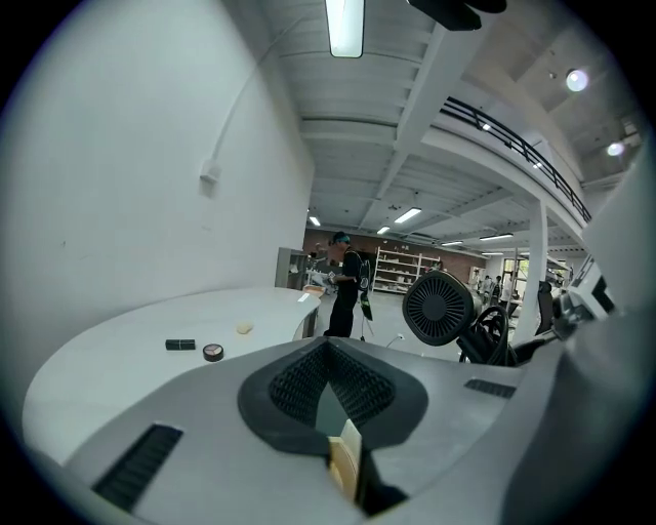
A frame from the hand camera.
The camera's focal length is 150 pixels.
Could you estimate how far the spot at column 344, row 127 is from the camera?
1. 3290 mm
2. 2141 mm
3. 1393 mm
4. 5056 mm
3. 1393 mm
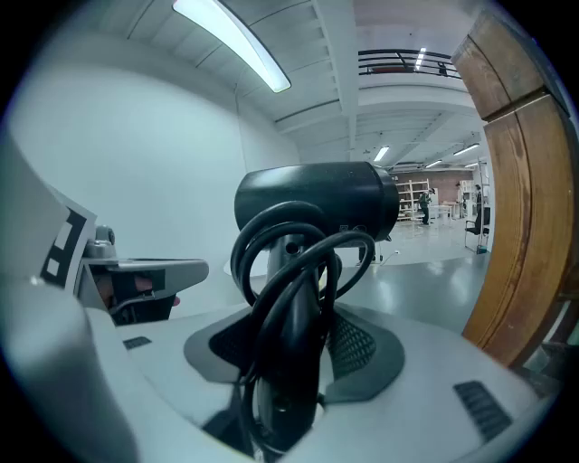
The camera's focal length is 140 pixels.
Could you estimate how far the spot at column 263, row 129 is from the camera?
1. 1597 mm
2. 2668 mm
1. 1597 mm
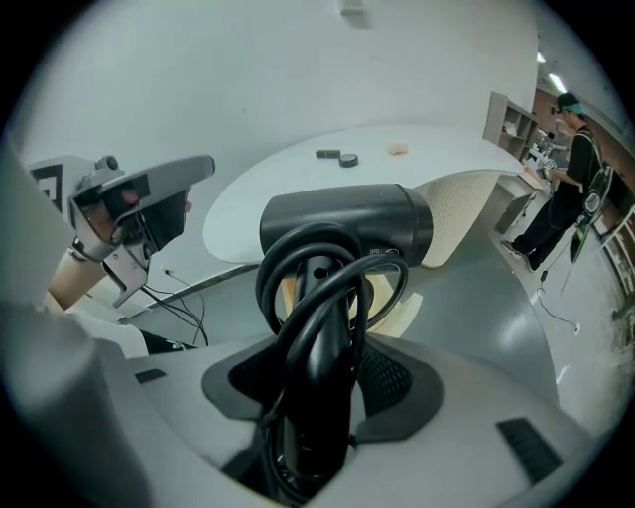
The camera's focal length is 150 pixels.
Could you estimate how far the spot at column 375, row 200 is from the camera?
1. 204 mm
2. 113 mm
2. 113 mm
